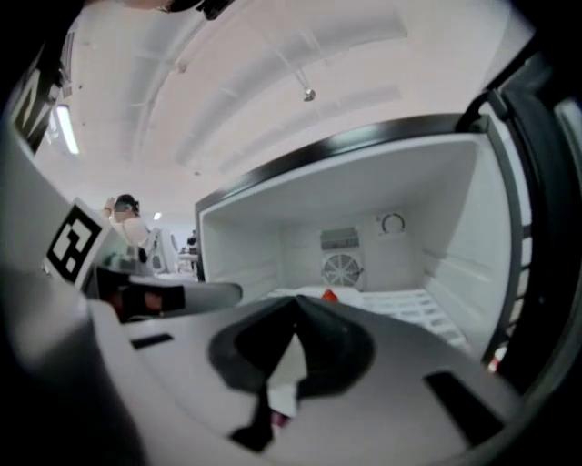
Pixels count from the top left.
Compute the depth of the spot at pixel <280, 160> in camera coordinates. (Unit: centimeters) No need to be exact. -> 12cm
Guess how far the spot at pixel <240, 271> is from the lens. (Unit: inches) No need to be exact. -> 10in
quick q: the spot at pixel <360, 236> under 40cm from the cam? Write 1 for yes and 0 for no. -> 1
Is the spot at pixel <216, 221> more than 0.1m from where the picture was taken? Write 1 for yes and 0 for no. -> 1
